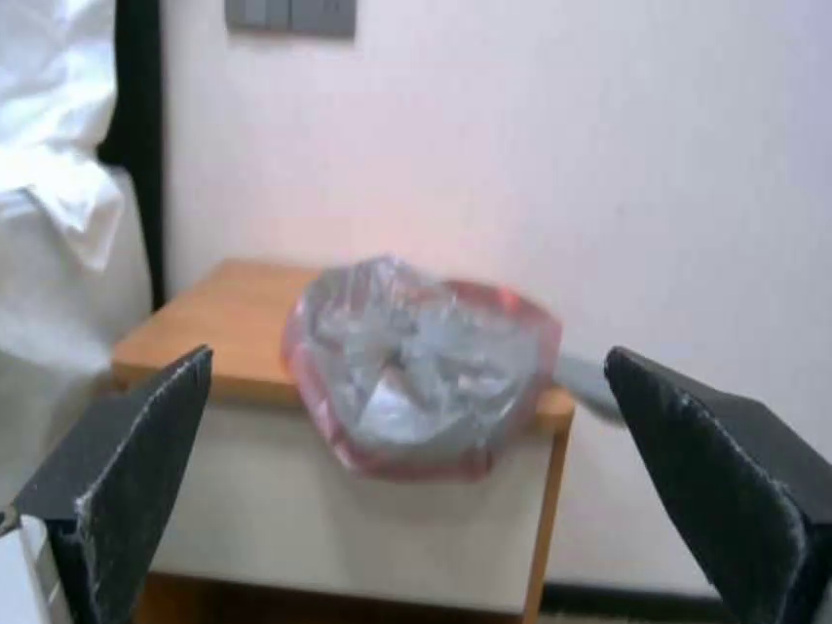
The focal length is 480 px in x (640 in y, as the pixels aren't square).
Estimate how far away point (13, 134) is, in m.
0.442
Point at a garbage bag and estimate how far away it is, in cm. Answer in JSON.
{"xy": [421, 370], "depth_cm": 33.0}
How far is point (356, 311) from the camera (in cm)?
42.2
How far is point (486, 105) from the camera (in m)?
0.638
